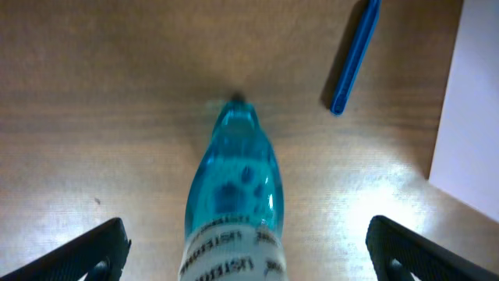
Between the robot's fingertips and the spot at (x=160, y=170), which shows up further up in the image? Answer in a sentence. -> In the image, the spot at (x=160, y=170) appears further up.
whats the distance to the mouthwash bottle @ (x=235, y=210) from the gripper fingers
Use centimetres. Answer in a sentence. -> The mouthwash bottle @ (x=235, y=210) is located 1.7 cm from the end effector's fingertips.
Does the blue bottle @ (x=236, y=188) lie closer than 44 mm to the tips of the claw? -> yes
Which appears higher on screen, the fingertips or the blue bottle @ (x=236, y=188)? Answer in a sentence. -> In the shot, the blue bottle @ (x=236, y=188) appears higher than the fingertips.
